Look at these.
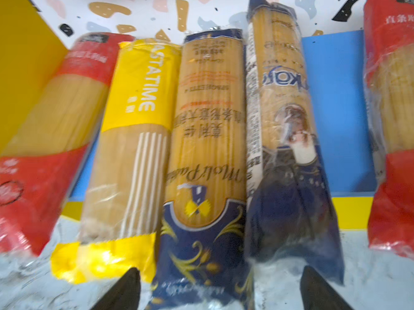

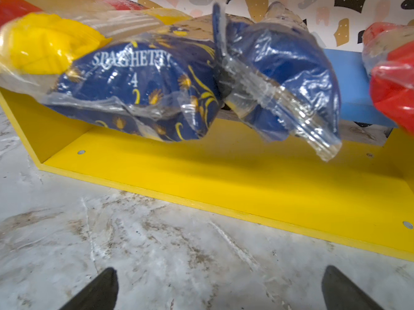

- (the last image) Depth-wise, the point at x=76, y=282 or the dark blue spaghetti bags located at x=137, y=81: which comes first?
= dark blue spaghetti bags located at x=137, y=81
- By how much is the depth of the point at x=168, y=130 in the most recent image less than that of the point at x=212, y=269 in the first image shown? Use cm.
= 2.9
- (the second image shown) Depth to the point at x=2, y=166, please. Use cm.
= 30.7
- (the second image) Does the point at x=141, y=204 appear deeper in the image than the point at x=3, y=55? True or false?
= True
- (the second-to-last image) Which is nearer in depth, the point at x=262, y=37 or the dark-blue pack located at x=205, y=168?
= dark-blue pack located at x=205, y=168
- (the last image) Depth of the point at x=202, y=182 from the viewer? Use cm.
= 27.0
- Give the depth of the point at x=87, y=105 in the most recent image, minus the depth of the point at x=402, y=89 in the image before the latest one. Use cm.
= -6.0
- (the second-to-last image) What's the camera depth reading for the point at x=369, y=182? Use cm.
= 16.6
